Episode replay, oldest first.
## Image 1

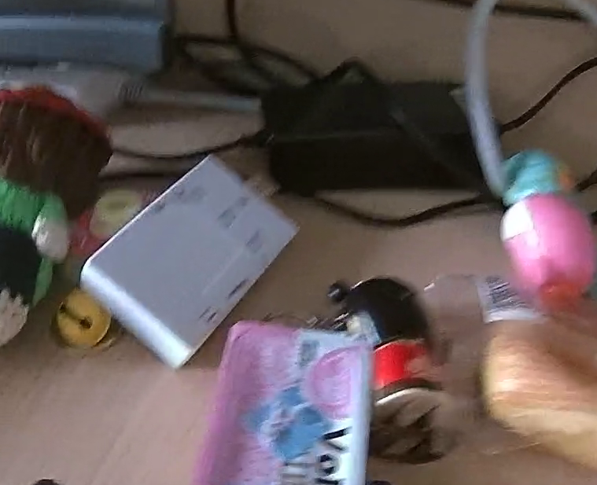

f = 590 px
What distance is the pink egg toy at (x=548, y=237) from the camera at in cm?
That's 21.4 centimetres.

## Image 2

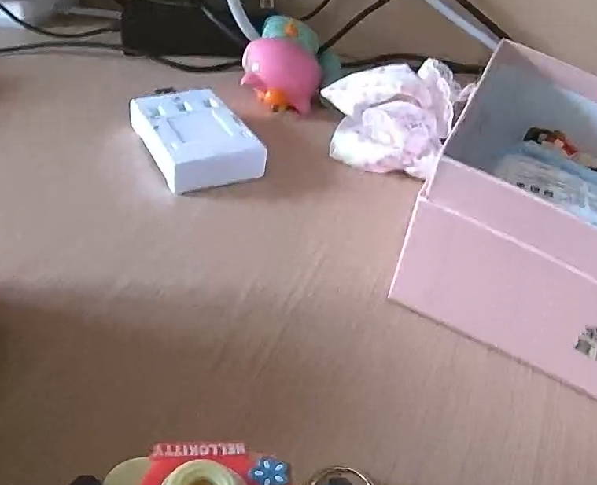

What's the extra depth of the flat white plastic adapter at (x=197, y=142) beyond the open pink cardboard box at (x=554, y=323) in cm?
Just about 7.9 centimetres.

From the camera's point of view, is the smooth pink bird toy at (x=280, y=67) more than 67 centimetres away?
No.

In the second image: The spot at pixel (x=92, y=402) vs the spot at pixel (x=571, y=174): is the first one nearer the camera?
Yes.

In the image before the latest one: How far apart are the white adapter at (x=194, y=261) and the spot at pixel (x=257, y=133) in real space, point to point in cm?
That's roughly 10.2 centimetres.

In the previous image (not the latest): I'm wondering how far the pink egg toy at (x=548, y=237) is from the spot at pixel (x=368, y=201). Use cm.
approx 9.1 centimetres

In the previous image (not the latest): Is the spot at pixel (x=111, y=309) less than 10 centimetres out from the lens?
No.

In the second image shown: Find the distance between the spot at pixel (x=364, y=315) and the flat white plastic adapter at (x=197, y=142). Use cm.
Somewhere around 11.9 centimetres.

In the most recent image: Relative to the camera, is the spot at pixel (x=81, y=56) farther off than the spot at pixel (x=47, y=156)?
Yes.

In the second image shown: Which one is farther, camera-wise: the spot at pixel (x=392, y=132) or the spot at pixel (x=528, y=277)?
The spot at pixel (x=392, y=132) is the more distant one.

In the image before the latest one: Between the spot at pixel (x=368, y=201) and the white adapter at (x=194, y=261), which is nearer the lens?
The white adapter at (x=194, y=261) is nearer.

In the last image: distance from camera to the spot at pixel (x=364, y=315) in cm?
Roughly 22.8 centimetres from the viewpoint.

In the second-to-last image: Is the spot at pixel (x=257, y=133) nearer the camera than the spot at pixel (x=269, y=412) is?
No.

